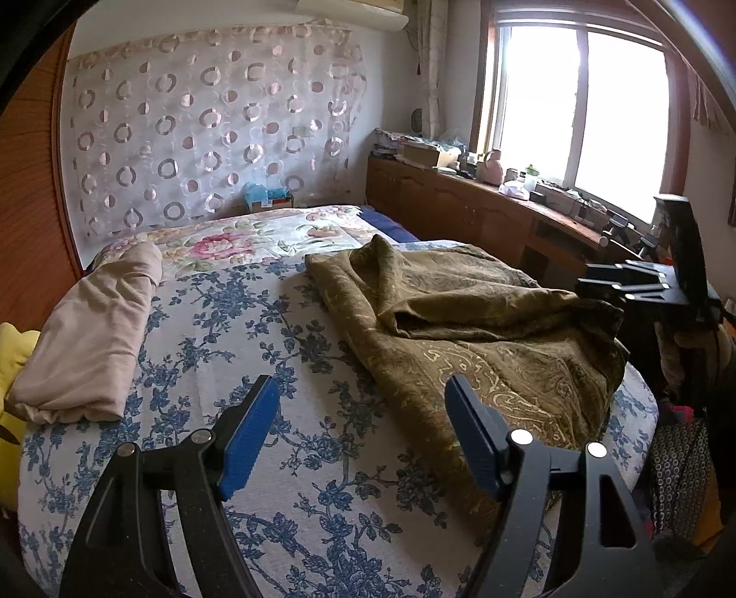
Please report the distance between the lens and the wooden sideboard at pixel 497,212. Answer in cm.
130.9
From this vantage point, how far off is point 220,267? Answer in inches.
34.0
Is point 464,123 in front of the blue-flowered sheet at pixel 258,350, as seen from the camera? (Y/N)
N.
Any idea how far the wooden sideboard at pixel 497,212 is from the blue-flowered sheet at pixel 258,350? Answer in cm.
145.4
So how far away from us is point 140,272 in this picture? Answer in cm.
25.3
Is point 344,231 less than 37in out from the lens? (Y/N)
N.
